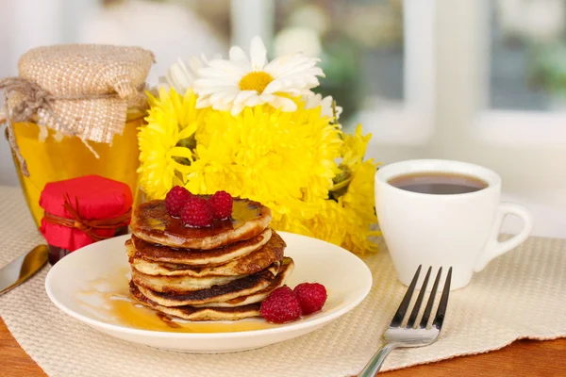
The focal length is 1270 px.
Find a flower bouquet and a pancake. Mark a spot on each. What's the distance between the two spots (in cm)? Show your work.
Flower bouquet: pixel (261, 144), depth: about 87.3 cm
Pancake: pixel (219, 270), depth: about 77.5 cm
Offset in the image plane: about 8.4 cm
Depth offset = 87.3 - 77.5 = 9.8 cm
Total distance = sqrt(offset in the image plane^2 + depth offset^2) = sqrt(8.4^2 + 9.8^2) = 12.9 cm
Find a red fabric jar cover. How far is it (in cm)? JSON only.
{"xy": [84, 210], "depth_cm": 89.1}
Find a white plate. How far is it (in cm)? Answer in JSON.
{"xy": [110, 263], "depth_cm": 86.3}
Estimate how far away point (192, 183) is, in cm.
88.6
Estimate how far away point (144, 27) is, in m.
1.135
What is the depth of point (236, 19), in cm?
111.4
